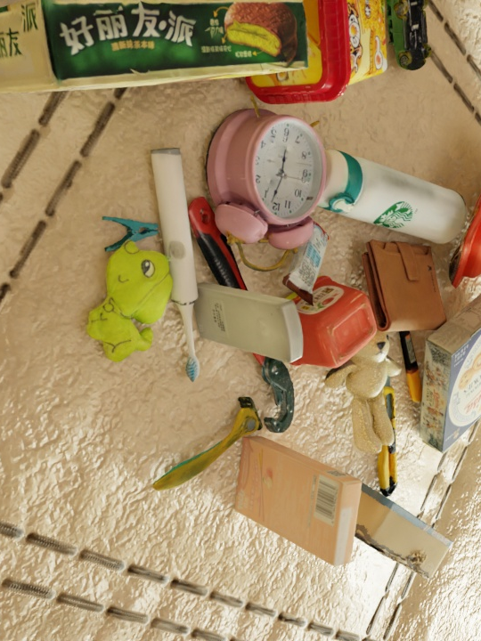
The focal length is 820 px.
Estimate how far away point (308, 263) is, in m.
0.84
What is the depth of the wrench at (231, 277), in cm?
82.7
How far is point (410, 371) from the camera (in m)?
1.02
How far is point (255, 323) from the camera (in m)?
0.74
